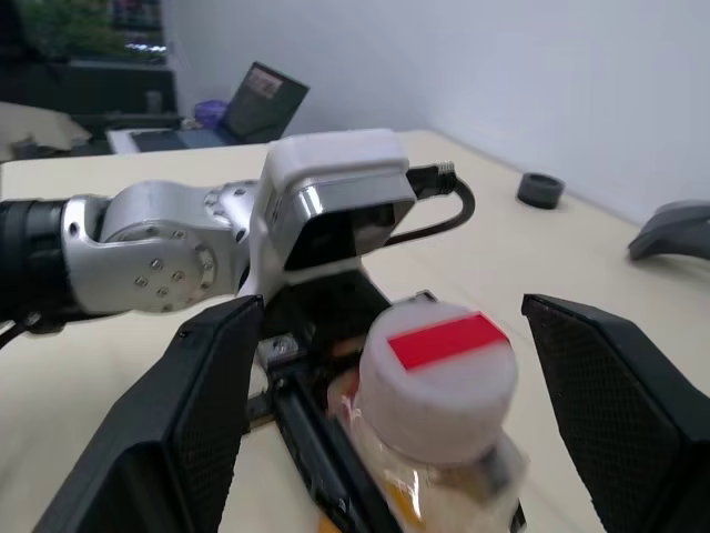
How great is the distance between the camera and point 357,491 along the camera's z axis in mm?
115

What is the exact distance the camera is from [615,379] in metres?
0.071

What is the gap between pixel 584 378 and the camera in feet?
0.262

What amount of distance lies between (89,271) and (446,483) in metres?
0.165

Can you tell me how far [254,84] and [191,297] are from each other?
1.092 metres

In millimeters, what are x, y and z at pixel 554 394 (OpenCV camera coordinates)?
(43, 26, 92)

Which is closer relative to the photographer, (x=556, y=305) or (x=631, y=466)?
(x=631, y=466)

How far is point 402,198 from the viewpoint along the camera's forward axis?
0.140m

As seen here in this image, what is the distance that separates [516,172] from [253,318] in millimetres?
787

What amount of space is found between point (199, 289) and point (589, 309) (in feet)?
0.578

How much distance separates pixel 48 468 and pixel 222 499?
9.49 inches

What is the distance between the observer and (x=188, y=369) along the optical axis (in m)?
0.069

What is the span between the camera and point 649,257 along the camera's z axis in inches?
21.94

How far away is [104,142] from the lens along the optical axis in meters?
1.067

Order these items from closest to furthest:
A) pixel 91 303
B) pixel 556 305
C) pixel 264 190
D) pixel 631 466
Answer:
pixel 631 466 → pixel 556 305 → pixel 264 190 → pixel 91 303

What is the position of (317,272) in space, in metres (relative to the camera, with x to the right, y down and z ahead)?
(-0.013, 0.001, 0.175)

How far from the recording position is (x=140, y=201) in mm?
197

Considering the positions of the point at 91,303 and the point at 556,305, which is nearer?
the point at 556,305

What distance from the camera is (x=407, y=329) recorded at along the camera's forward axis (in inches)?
4.37

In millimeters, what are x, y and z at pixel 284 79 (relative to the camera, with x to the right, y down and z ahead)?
(-168, -482, 1093)

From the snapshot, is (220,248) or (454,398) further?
(220,248)

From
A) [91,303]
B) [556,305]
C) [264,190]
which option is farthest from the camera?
[91,303]

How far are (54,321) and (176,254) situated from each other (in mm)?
67
